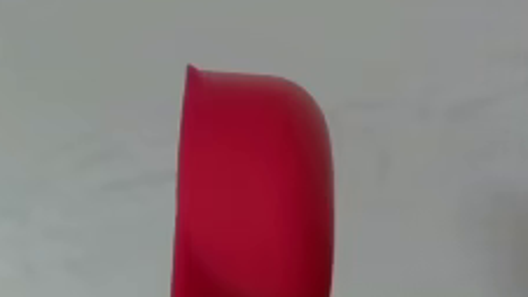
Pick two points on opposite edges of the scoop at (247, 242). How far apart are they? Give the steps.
Real span ≈ 2.2 cm
Edges: (176, 239), (332, 247)
Apparent span = √((332 − 176)² + (247 − 239)²) = 156 px
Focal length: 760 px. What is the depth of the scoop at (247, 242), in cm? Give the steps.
Distance from the camera = focal length × real span ÷ apparent span = 760 × 2.2 ÷ 156 = 10.7 cm
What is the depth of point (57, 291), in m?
0.603
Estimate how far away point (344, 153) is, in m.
0.427
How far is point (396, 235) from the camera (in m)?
0.446
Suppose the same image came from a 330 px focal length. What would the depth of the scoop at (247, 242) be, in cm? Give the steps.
Distance from the camera = focal length × real span ÷ apparent span = 330 × 2.2 ÷ 156 = 4.7 cm
